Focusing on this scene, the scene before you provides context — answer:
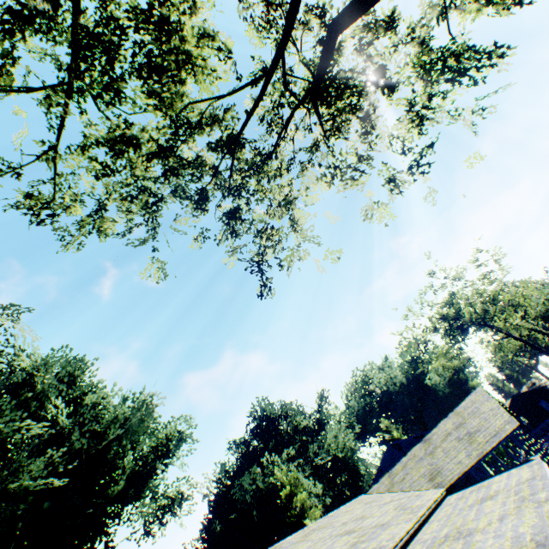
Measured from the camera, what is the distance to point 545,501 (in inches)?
233

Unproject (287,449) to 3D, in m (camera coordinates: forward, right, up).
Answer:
(43.09, 2.09, -27.40)

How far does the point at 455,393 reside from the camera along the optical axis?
7875 cm

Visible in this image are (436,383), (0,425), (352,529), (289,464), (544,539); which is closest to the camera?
(544,539)

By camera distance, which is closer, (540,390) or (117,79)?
(117,79)

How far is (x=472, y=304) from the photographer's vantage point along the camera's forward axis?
35.8m

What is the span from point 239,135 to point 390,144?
25.1ft

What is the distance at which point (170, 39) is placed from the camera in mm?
8023

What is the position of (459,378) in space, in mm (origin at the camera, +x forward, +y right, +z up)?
(79625, 53622, -30233)

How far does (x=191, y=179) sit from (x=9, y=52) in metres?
5.37

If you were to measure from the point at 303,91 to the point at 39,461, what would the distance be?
32.2m

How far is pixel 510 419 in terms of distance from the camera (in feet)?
39.9

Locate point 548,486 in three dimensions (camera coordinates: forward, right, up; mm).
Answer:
(6711, 6700, -5190)

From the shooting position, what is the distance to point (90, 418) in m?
27.8

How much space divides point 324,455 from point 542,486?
135 ft

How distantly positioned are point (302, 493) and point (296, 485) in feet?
4.67

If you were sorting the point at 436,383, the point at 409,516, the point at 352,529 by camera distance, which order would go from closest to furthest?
the point at 409,516, the point at 352,529, the point at 436,383

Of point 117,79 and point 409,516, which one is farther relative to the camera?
point 409,516

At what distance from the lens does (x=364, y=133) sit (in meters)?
8.80

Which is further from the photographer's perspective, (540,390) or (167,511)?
(540,390)

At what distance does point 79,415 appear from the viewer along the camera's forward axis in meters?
27.5

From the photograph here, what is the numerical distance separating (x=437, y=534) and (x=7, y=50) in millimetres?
16308

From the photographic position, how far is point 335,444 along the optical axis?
135 ft
